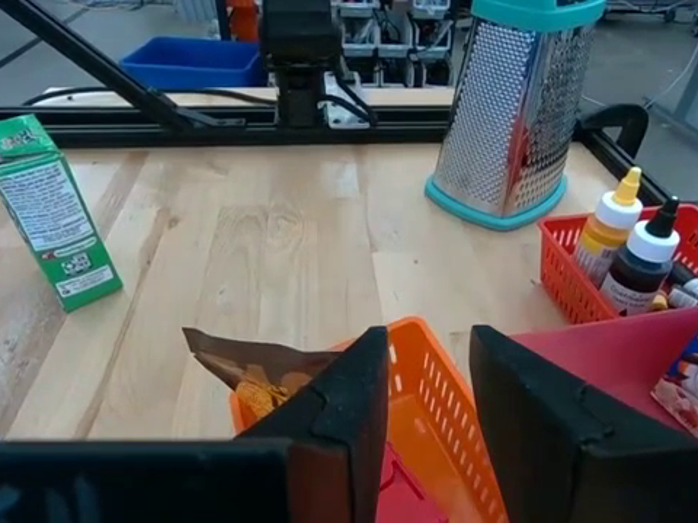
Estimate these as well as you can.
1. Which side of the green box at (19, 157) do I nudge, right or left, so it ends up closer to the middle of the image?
left
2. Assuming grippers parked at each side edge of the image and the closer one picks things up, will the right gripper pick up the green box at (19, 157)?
no
